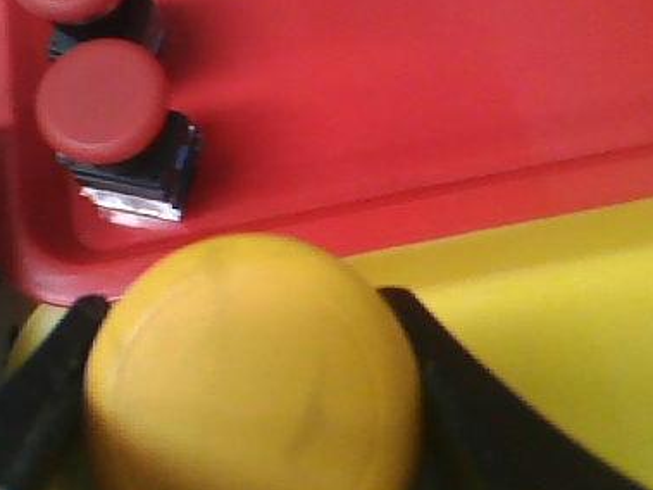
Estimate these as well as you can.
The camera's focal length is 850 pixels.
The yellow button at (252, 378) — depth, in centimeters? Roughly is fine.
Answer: The camera is 9 centimeters from the yellow button at (252, 378).
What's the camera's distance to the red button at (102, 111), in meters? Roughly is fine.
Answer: Approximately 0.24 meters.
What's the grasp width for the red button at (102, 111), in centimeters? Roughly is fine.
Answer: 4 centimeters
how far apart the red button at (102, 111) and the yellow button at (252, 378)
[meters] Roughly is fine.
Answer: It comes to 0.16 meters.
